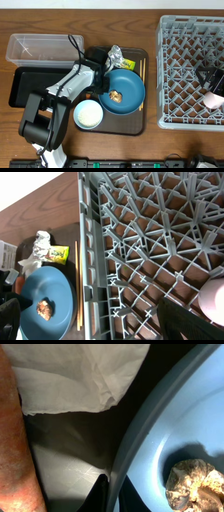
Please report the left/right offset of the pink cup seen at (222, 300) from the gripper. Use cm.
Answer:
Right 15 centimetres
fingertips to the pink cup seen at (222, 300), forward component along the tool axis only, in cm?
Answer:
7 centimetres
